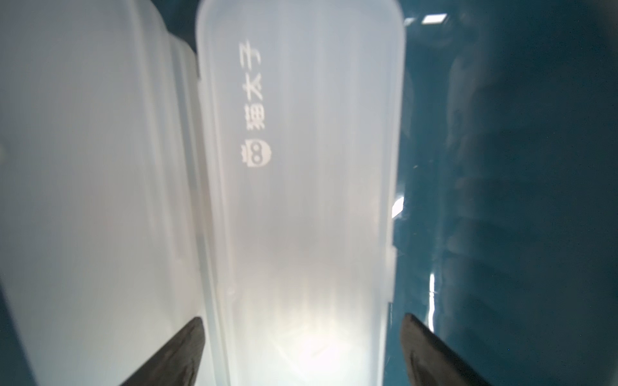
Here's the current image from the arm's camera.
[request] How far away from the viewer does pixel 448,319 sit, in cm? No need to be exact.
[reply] 15 cm
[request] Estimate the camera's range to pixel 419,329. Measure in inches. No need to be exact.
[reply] 3 in
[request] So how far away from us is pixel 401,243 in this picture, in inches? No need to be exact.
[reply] 5 in
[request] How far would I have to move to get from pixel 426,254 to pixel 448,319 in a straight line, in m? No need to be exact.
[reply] 0.05 m
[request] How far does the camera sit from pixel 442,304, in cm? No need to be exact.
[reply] 15 cm
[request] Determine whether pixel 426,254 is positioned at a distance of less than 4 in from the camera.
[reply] Nope
